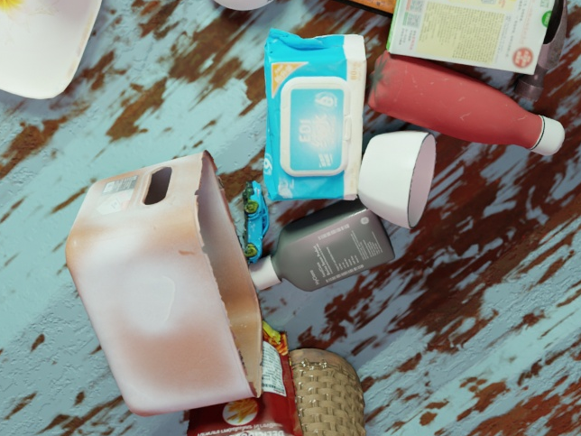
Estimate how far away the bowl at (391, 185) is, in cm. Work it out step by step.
Opposite edges: (405, 131), (405, 228)
True size parallel to the image plane ≈ 11.3 cm
Size in pixels = 228 - 131 = 97 px
Focal length ≈ 830 px
Distance = focal length · true size / size in pixels = 830 · 11.3 / 97 = 96.7 cm
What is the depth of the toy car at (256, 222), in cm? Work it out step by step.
Opposite edges: (252, 180), (255, 263)
True size parallel to the image plane ≈ 10.0 cm
Size in pixels = √((255 - 252)² + (263 - 180)²) = 83 px
Distance = focal length · true size / size in pixels = 830 · 10.0 / 83 = 100.0 cm
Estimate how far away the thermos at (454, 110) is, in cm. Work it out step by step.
Opposite edges: (372, 76), (563, 141)
True size parallel to the image plane ≈ 23.3 cm
Size in pixels = √((563 - 372)² + (141 - 76)²) = 202 px
Distance = focal length · true size / size in pixels = 830 · 23.3 / 202 = 95.7 cm
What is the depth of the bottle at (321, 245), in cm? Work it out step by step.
Opposite edges: (251, 275), (382, 224)
True size parallel to the image plane ≈ 17.5 cm
Size in pixels = √((382 - 251)² + (275 - 224)²) = 141 px
Distance = focal length · true size / size in pixels = 830 · 17.5 / 141 = 103.0 cm
